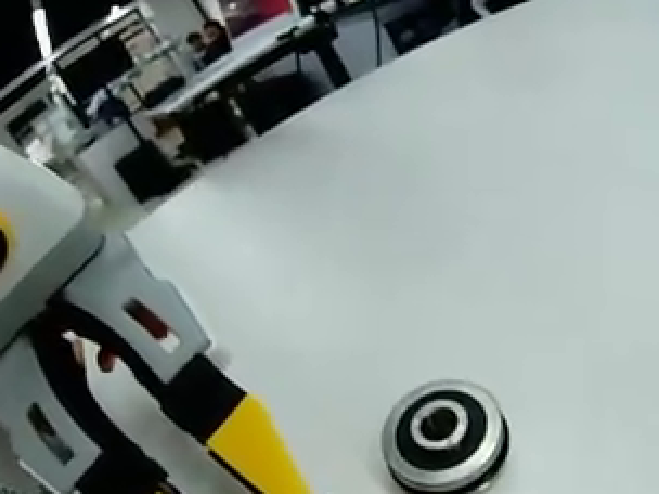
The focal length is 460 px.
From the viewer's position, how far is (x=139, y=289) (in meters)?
0.148

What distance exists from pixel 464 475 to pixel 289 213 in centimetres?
27.4

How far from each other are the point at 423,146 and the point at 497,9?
1643 mm

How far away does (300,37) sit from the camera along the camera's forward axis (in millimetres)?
652

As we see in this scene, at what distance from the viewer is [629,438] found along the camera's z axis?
122 mm

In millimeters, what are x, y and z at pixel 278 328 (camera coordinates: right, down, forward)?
(-28, 45, 250)

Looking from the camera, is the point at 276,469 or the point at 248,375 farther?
the point at 248,375

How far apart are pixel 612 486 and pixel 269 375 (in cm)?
16.3

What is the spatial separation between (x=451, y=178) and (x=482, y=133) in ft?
0.249

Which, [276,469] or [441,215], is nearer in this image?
[276,469]

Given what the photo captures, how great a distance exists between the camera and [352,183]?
1.204ft

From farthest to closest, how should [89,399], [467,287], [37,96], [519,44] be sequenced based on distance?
[37,96]
[519,44]
[467,287]
[89,399]

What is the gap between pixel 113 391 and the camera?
0.870ft

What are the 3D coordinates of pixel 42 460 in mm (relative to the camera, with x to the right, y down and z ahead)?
(-93, 66, 115)

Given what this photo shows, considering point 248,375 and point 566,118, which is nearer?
point 248,375

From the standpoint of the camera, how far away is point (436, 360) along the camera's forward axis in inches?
7.35

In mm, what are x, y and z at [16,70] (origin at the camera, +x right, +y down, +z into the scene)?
(-3539, -2303, 4232)

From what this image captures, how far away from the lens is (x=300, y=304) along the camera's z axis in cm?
26.0

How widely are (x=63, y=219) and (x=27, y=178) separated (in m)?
0.019

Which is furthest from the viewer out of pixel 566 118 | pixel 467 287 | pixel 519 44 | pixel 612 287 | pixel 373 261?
pixel 519 44

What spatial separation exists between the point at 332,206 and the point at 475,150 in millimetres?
118

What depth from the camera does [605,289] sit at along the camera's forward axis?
0.179 m

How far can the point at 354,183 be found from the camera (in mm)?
365
